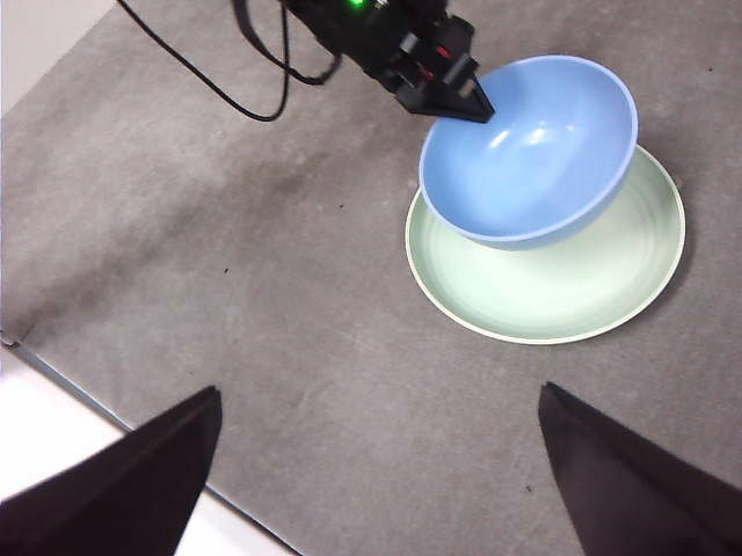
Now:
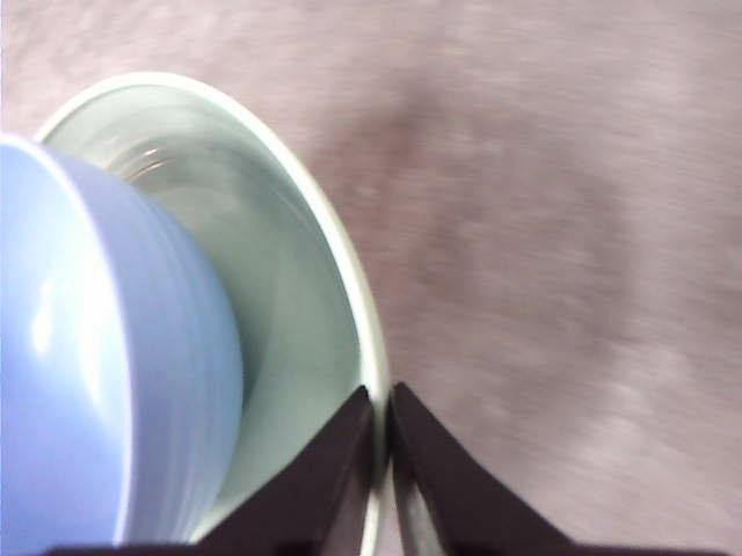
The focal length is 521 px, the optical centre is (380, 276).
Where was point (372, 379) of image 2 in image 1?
moved
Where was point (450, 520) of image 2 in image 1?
on the gripper
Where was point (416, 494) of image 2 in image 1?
on the gripper
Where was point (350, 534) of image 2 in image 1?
on the gripper
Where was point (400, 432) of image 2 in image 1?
on the gripper
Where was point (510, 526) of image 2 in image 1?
on the gripper
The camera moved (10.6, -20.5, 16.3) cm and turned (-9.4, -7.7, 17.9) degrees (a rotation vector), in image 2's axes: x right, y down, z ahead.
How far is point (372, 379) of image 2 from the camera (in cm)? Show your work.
Match in image 1: it moved, so can't triangulate
Depth: about 11.2 cm
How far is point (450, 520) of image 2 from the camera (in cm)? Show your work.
Match in image 1: it moves with the camera, so can't triangulate
Depth: about 7.0 cm
